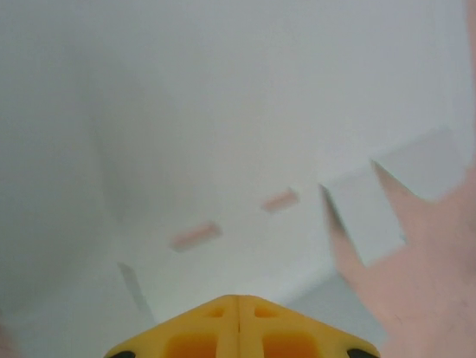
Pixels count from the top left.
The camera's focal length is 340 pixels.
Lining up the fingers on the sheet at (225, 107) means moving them 1 cm to the left and 4 cm up.
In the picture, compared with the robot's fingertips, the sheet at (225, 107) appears higher.
